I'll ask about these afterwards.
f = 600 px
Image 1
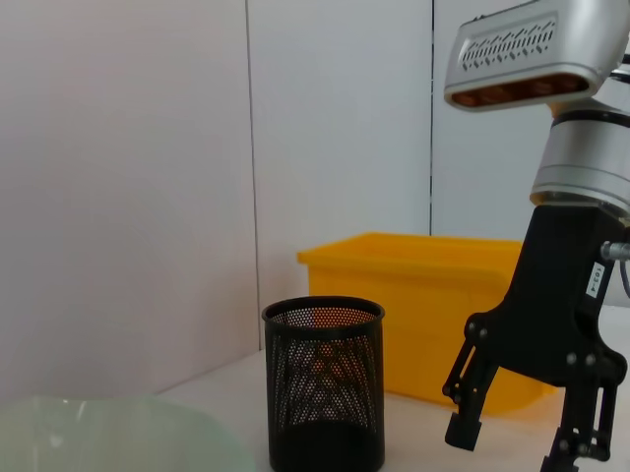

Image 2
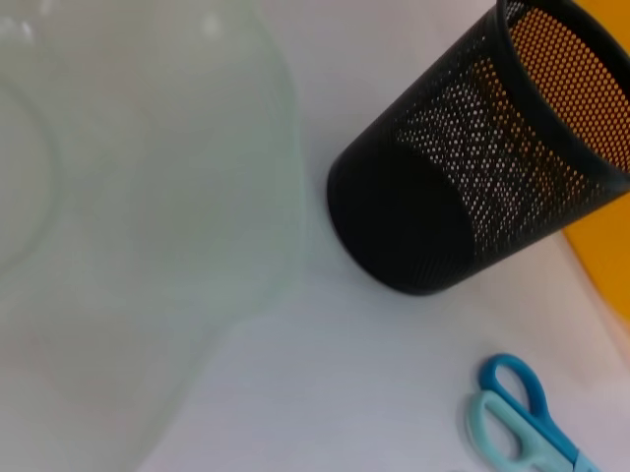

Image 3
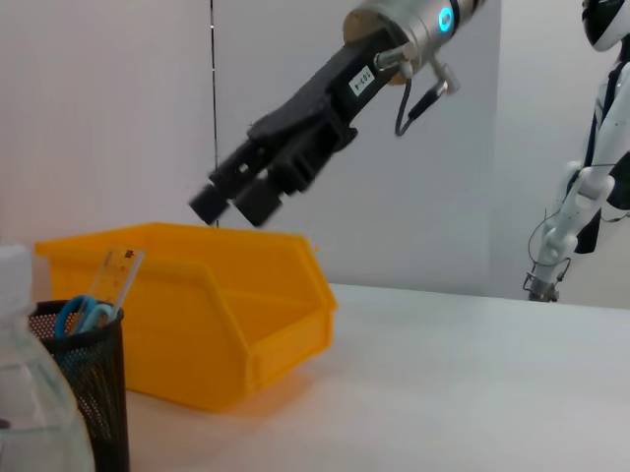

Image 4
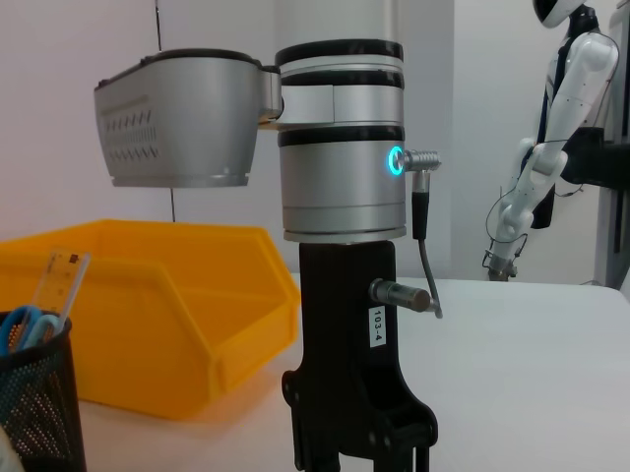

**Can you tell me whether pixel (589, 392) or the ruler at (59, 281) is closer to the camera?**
The ruler at (59, 281).

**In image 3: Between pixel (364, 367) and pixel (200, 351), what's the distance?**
0.159 m.

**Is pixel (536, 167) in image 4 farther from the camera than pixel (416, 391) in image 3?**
Yes.

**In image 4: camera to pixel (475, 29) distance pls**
2.181 m.

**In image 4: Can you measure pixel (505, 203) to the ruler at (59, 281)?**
1.847 m.

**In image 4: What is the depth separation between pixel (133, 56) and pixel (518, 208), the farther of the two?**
1.135 m.

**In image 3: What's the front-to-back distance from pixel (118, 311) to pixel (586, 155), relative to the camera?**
1.579 m.

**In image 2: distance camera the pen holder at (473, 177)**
0.206 m.

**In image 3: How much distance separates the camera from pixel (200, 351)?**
0.452 m.

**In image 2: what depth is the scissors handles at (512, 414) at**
0.249 m.

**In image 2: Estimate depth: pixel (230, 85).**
0.252 m.

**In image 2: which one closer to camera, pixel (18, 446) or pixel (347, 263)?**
Pixel (18, 446).

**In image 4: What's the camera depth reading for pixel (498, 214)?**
2.045 m.

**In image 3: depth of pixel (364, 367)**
0.538 m.

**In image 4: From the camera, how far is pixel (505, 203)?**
2.001 m.

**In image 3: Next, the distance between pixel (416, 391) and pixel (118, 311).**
0.255 m.

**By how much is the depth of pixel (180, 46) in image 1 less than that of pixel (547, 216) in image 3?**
1.715 m.

